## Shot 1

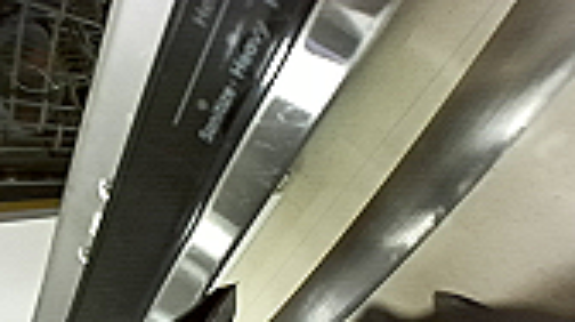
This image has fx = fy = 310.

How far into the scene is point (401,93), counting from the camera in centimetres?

75.0 centimetres

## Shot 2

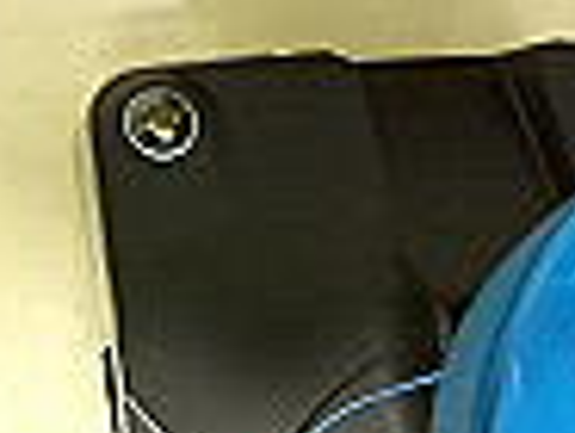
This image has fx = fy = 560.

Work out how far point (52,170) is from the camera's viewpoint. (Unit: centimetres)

71.6 centimetres

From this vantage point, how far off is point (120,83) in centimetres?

44.5 centimetres

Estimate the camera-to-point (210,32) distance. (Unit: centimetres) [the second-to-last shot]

19.7 centimetres

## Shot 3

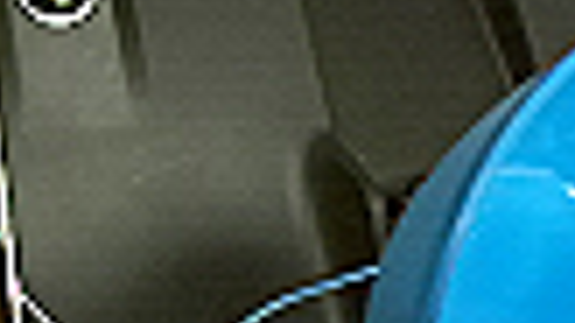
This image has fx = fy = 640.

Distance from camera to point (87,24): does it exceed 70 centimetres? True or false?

False

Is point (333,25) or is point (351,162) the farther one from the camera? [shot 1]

Point (351,162)

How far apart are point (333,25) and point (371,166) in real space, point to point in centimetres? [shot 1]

62.9 centimetres

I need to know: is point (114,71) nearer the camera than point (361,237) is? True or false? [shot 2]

False

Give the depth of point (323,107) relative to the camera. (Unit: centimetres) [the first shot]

22.9 centimetres

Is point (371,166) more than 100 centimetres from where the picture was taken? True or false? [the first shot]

False

